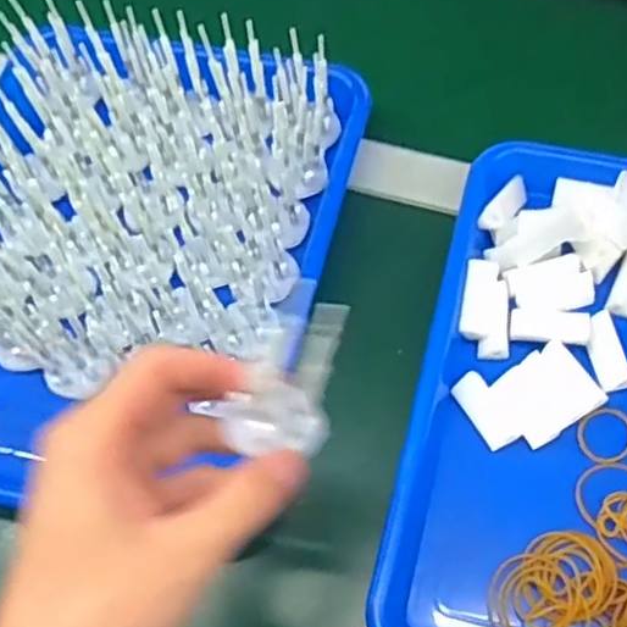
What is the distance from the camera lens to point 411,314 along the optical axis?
1.541 feet

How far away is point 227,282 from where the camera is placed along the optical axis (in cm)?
47.4

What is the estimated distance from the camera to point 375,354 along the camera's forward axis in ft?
1.52

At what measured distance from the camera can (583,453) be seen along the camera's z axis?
15.91 inches

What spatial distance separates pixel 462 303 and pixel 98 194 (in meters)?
0.24

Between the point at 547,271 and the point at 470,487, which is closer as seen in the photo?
the point at 470,487

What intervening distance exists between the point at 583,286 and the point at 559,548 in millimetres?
163

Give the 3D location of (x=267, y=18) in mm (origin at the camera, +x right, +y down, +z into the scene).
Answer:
(-37, -279, 821)

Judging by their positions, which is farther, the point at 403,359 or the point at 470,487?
the point at 403,359

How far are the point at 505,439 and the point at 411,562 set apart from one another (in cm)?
9.2

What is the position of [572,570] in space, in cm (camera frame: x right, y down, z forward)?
(13.8, 13.4, 36.5)

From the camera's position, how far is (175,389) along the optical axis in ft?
0.97

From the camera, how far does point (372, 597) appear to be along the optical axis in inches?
14.10

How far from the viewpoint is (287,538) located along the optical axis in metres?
0.42

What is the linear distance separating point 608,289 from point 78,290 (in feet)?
1.05

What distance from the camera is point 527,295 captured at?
45.4 cm

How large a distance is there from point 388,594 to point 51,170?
0.34 meters

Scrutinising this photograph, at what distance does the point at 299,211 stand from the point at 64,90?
178 mm

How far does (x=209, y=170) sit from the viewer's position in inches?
20.23

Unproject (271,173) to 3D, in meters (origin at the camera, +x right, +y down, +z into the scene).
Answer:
(-0.023, -0.083, 0.507)
